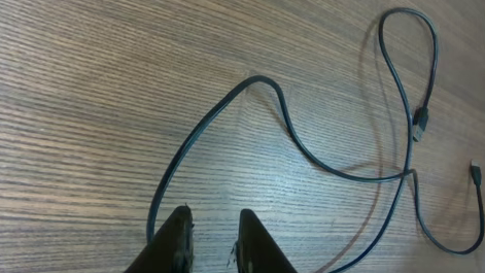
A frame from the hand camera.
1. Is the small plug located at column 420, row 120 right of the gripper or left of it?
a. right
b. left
a
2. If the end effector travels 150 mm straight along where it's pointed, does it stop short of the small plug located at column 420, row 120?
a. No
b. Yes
b
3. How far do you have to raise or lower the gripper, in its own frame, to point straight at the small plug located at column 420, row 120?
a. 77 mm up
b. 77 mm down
b
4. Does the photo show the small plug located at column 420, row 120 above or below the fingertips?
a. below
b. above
b
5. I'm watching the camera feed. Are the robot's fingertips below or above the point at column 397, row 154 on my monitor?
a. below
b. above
a
